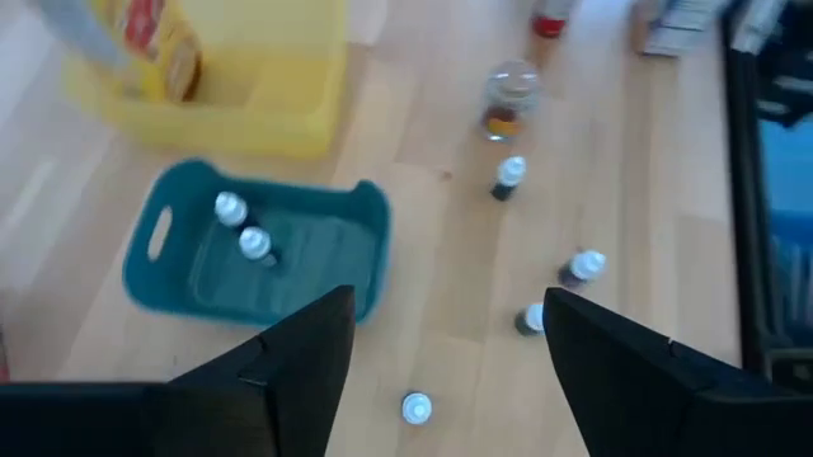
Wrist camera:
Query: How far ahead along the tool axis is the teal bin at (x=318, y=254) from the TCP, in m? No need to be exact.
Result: Approx. 0.19 m.
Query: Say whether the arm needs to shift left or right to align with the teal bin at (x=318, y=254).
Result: Left!
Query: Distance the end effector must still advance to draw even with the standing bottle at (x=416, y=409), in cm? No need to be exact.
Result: About 9 cm, forward only.
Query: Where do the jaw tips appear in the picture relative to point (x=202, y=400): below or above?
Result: In the picture, the jaw tips are above point (x=202, y=400).
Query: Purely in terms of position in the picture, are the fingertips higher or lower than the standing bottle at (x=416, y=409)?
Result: The fingertips are higher in the picture.
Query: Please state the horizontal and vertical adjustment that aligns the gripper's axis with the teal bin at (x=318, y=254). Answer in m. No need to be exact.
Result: Move the gripper 0.08 m to the left and 0.07 m down.
